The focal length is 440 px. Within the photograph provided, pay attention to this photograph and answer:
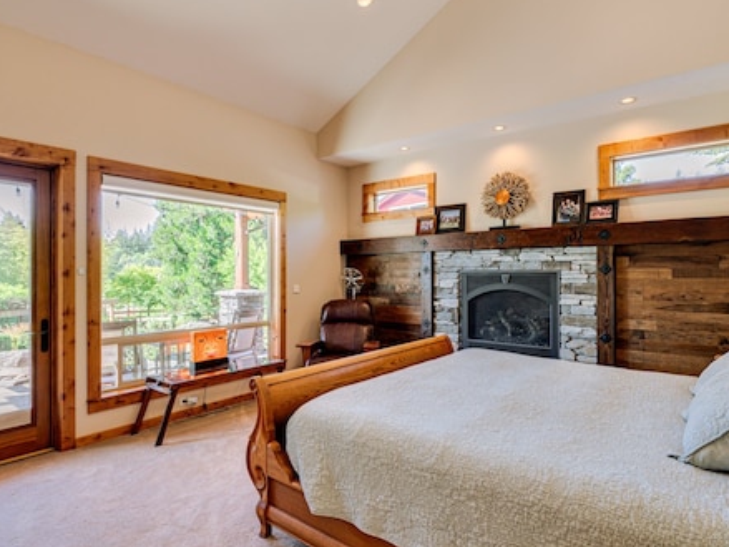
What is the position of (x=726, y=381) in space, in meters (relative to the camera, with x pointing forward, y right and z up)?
(1.75, 1.40, -0.42)

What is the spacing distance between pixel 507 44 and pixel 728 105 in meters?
1.84

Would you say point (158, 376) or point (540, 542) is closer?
point (540, 542)

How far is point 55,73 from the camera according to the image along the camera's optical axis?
3358 mm

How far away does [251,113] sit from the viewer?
15.8 ft

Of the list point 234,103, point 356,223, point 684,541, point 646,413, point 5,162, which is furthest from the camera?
point 356,223

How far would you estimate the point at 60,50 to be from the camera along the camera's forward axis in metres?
3.38

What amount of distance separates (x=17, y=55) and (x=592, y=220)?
192 inches

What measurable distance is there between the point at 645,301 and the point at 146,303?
449 cm

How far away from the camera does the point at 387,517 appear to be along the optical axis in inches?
69.4

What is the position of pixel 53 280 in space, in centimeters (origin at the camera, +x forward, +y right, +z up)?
(345, -245, -5)

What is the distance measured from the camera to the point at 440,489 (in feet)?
5.34

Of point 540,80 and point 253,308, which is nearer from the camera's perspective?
point 540,80

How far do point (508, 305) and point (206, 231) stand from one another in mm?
3264

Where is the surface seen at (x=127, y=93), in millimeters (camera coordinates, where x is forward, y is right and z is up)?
(3770, -2054, 1551)

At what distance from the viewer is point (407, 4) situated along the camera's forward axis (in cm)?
425

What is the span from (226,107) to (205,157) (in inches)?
24.4

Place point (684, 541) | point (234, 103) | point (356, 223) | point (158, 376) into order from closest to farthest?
point (684, 541)
point (158, 376)
point (234, 103)
point (356, 223)

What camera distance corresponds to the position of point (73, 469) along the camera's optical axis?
3117 millimetres

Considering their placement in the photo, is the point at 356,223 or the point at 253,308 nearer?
the point at 253,308

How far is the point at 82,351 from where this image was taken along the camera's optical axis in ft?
11.6

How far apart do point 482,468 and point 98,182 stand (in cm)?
359

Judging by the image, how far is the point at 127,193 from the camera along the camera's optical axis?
154 inches
